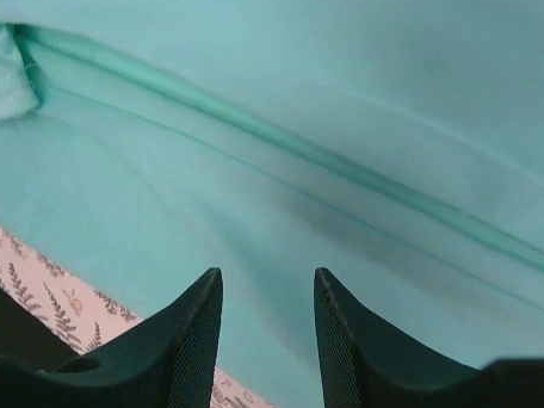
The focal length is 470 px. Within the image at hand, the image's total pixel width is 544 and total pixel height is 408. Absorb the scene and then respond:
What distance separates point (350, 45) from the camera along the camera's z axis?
158 millimetres

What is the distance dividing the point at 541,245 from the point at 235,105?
4.70 inches

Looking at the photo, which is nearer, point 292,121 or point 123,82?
point 292,121

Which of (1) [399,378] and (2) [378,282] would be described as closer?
(1) [399,378]

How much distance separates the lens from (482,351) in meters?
0.179

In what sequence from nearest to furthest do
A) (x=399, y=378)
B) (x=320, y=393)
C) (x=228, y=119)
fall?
(x=399, y=378)
(x=228, y=119)
(x=320, y=393)

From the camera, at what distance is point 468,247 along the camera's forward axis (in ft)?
0.551

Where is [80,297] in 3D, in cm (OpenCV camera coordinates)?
(-11.4, 5.6, 27.7)

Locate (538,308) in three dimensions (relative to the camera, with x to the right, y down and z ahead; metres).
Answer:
(0.095, 0.037, 0.164)

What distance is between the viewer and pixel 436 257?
175 mm

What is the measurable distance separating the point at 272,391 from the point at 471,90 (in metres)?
0.169

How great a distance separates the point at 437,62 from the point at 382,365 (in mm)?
112

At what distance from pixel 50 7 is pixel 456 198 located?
0.585ft

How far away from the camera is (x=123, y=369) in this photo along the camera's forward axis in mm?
70

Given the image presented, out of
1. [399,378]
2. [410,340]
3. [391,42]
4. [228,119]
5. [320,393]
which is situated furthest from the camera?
[320,393]

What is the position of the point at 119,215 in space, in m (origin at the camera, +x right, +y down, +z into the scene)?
(-0.078, 0.006, 0.239)

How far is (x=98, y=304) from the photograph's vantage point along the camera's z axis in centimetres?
27.2

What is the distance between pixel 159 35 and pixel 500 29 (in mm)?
122

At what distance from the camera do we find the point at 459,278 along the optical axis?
0.173m

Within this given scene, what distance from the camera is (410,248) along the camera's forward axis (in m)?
0.178

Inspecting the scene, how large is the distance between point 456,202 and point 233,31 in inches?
3.99

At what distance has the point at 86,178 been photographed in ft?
0.789
